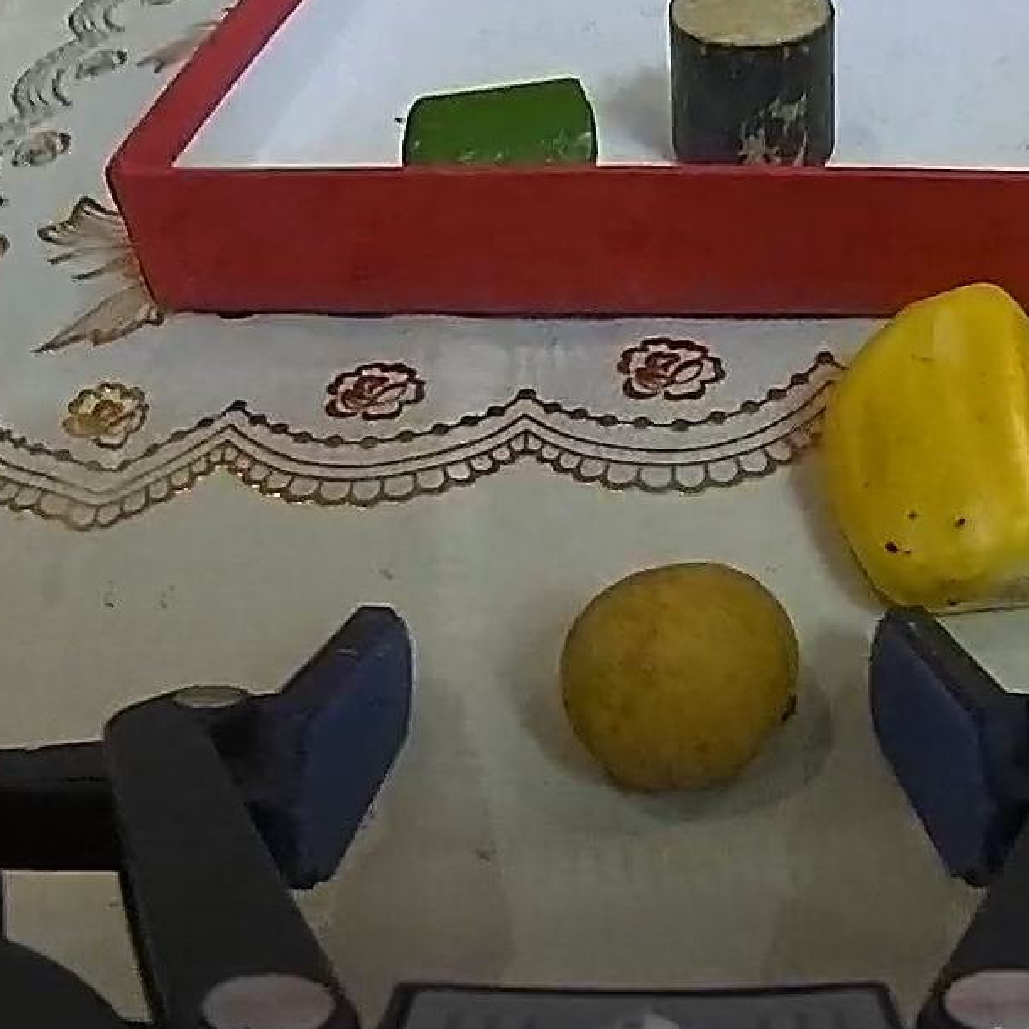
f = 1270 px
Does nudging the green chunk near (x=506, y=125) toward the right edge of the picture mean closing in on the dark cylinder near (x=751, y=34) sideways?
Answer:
Yes
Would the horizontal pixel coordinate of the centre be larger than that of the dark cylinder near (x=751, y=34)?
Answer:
No
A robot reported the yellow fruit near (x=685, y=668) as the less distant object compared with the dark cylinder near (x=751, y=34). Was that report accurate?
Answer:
Yes
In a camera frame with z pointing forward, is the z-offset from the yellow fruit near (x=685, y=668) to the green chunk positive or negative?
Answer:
Positive
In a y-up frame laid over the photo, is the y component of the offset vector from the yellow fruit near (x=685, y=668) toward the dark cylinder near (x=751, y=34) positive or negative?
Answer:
Positive
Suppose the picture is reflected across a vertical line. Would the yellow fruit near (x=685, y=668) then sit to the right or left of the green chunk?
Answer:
Left
